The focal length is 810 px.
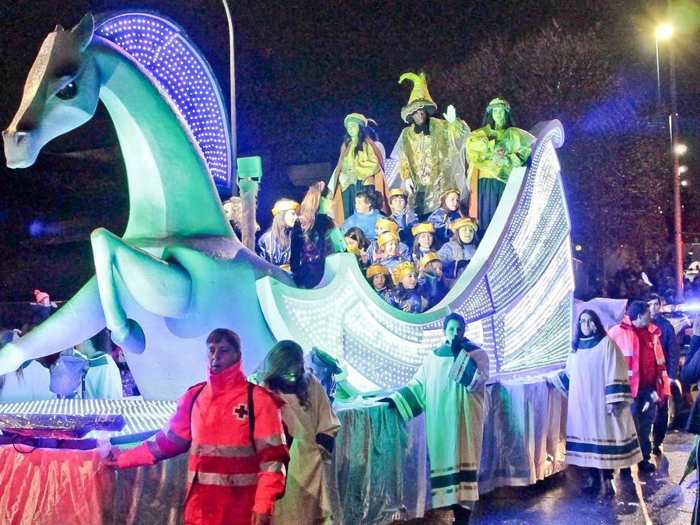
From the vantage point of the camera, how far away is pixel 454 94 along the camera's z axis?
23584 mm

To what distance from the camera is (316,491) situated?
417 cm

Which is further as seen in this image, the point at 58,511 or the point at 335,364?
the point at 335,364

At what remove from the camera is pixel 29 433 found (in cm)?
395

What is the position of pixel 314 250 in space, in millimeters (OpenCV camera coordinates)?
(-299, -99, 6850)

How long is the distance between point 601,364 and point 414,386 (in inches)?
83.4

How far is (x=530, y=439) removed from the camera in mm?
7218

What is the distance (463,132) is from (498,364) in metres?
3.71

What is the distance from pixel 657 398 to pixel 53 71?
22.5 ft

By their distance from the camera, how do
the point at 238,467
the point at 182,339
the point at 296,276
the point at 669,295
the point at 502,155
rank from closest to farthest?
the point at 238,467
the point at 182,339
the point at 296,276
the point at 502,155
the point at 669,295

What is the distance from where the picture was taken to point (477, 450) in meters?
5.98

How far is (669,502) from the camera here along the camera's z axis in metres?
6.87

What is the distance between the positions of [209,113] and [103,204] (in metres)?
17.2

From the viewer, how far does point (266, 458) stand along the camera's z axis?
3.36 m

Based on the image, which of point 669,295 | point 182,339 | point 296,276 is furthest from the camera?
point 669,295

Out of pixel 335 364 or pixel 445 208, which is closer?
pixel 335 364

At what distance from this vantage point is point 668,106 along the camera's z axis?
2240 cm

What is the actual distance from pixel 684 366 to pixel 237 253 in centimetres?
296

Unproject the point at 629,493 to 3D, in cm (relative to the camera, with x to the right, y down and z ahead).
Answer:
(252, 208, 723)

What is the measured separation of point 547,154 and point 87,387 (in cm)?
510

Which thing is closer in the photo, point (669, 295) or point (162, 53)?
point (162, 53)

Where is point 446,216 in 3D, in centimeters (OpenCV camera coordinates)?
(110, -52, 912)

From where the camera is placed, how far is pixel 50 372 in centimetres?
709
